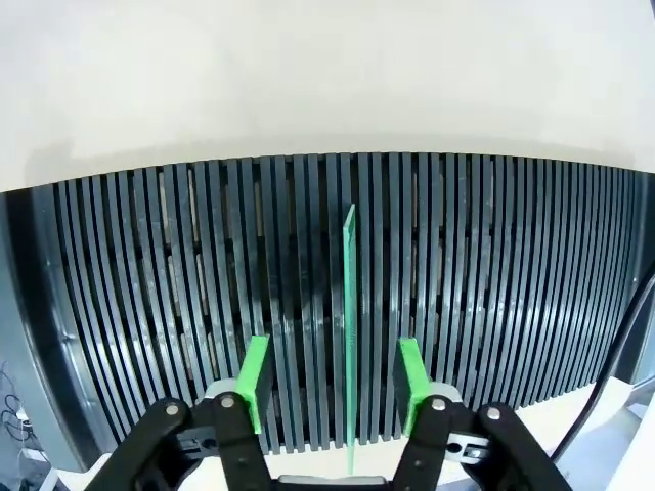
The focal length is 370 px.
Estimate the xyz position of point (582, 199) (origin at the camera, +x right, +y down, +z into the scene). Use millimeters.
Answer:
(169, -37, 199)

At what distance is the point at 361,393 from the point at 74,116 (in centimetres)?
23.6

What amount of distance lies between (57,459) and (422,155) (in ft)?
0.950

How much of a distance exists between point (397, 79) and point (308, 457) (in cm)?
25.5

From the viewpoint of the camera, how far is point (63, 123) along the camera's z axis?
0.539 ft

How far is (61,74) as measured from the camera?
15.6cm

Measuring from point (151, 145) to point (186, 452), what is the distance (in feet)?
0.508

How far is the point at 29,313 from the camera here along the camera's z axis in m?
0.148

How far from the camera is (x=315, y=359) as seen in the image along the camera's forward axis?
0.645 feet

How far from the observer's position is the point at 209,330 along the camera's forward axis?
0.187 meters

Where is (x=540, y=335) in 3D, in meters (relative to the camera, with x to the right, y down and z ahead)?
(0.146, 0.054, 0.216)

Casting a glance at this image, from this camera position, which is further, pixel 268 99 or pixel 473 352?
pixel 473 352

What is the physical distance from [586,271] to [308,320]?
0.196m

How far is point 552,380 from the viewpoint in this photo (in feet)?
0.754

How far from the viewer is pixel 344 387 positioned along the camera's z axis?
0.203 metres

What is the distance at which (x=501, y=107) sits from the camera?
7.84 inches

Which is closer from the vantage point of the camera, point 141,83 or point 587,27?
point 141,83

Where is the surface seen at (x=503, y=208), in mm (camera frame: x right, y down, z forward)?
(101, -27, 193)

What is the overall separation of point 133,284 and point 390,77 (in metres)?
0.179

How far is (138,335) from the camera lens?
0.582 ft

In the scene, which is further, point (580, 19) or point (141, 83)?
point (580, 19)
